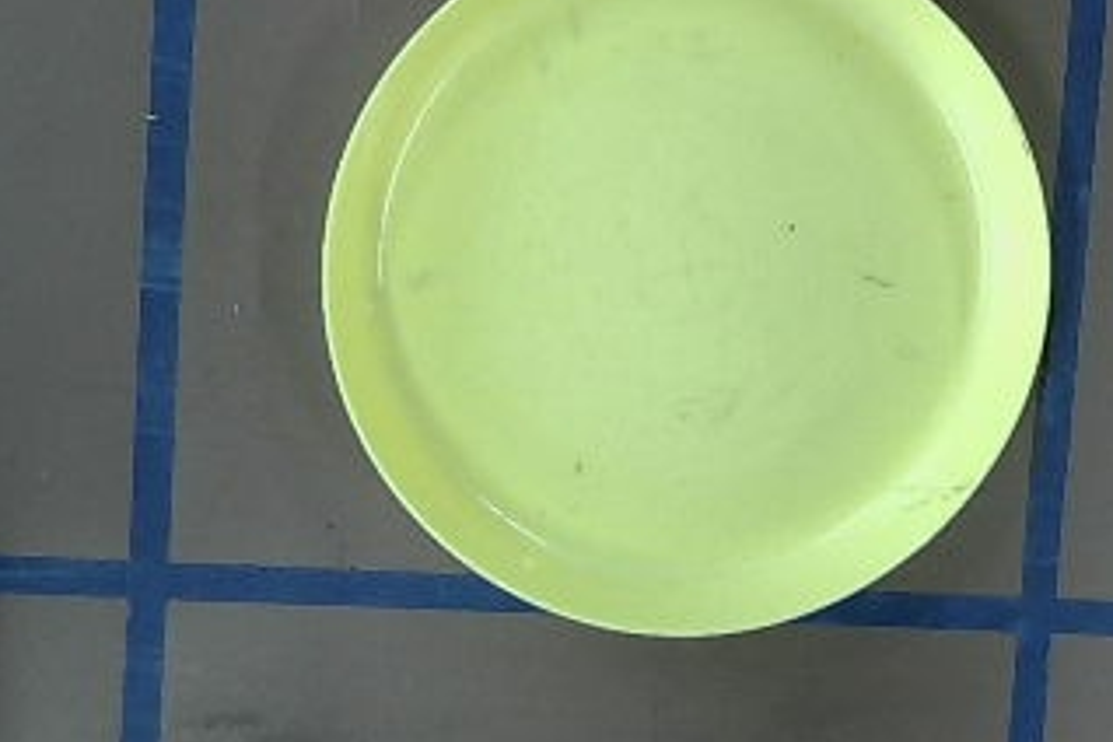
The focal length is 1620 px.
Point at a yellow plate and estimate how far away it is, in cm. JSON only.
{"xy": [691, 246], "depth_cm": 42.4}
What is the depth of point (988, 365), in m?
0.428
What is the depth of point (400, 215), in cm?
41.4
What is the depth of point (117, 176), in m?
0.411
